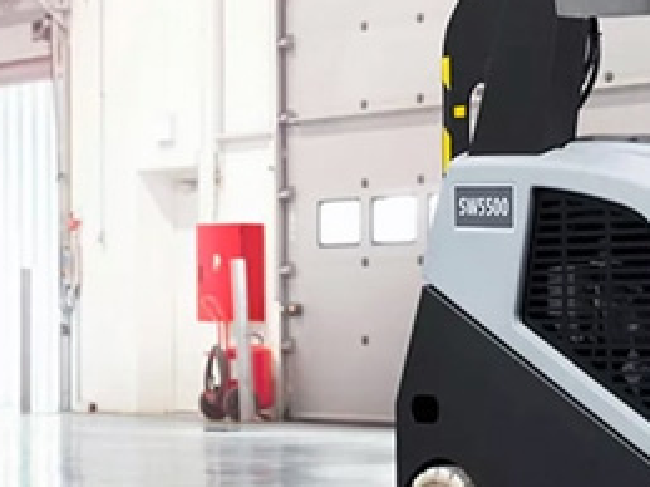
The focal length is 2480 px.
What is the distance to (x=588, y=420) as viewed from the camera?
4948 mm

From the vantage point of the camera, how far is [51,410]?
22083 mm

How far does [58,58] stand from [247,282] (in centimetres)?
388

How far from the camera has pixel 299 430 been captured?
1767 cm

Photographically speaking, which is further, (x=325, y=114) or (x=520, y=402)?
(x=325, y=114)

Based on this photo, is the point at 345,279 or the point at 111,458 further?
the point at 345,279

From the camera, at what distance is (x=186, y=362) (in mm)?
20501

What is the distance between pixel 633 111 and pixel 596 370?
11112 millimetres

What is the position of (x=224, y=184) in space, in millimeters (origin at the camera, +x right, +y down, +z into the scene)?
(-813, -480, 20182)

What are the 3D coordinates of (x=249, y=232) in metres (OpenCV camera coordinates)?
(-0.58, -0.09, 19.06)

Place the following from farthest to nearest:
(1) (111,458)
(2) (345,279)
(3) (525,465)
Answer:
1. (2) (345,279)
2. (1) (111,458)
3. (3) (525,465)

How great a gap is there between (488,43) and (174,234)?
604 inches

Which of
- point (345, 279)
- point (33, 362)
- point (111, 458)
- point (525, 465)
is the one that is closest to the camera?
point (525, 465)

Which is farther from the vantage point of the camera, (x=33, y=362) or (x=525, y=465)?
(x=33, y=362)

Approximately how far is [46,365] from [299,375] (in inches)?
152

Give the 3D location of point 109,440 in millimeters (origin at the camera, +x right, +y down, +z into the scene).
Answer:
(-1394, 1275, 16153)

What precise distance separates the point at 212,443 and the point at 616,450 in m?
11.0

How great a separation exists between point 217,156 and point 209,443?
16.1 feet

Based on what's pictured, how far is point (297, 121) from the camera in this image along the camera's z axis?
63.3ft

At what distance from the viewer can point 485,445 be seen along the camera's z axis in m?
5.31

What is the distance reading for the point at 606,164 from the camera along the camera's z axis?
199 inches

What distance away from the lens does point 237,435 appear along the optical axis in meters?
16.9

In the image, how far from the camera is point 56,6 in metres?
21.9
